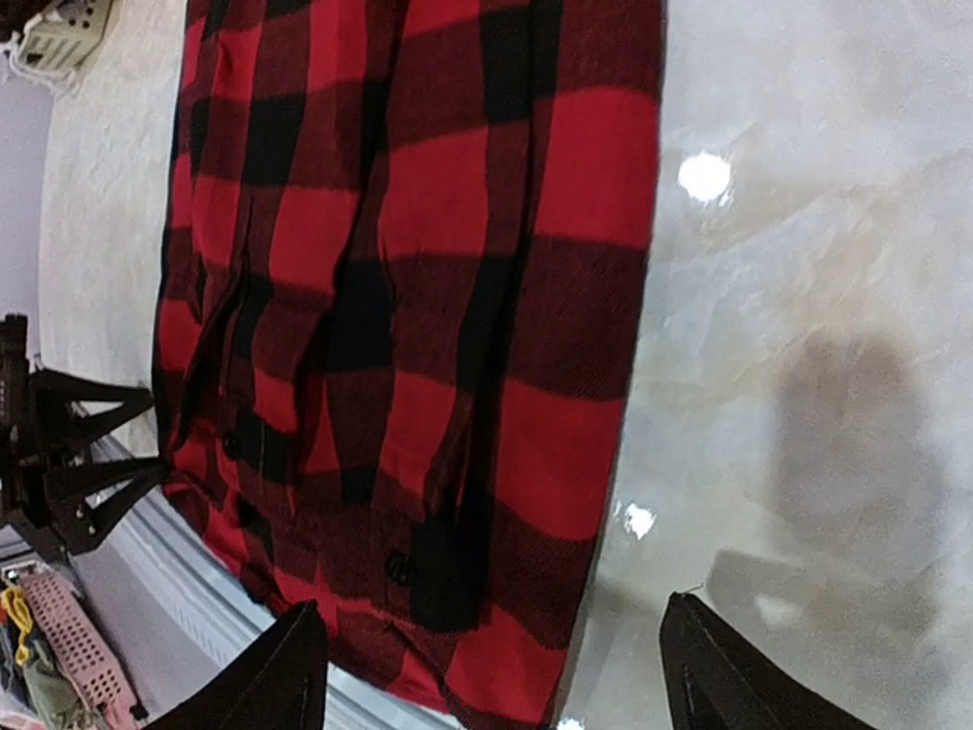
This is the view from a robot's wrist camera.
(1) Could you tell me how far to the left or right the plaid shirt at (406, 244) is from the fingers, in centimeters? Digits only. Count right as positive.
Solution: -2.6
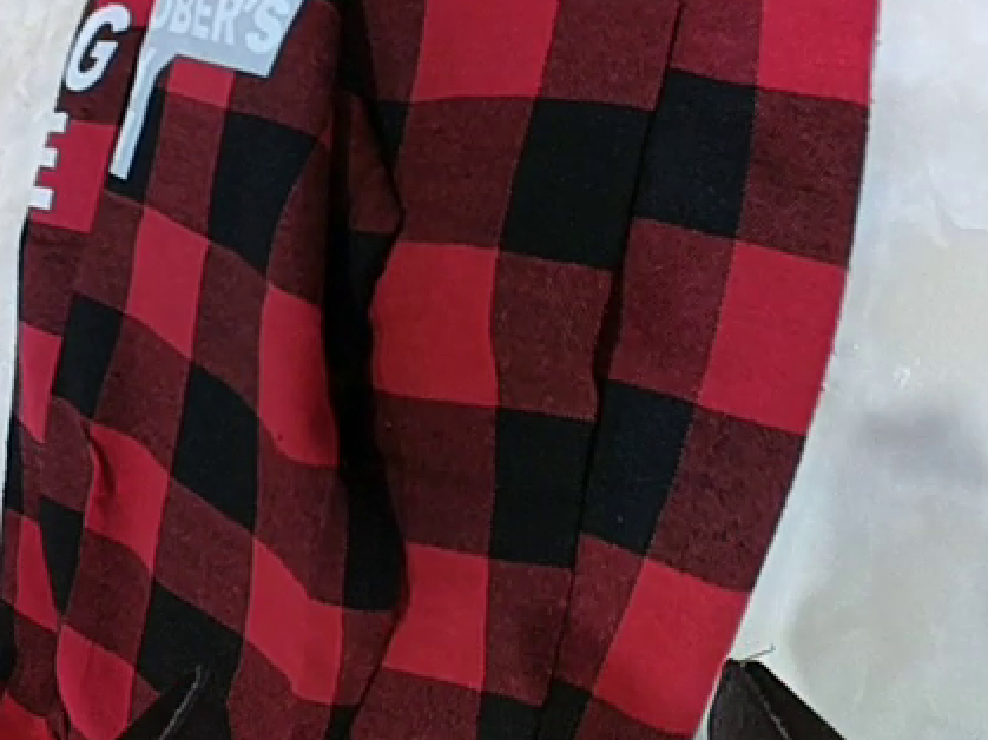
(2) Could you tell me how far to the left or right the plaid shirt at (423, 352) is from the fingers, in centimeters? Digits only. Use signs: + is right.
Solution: -1.0
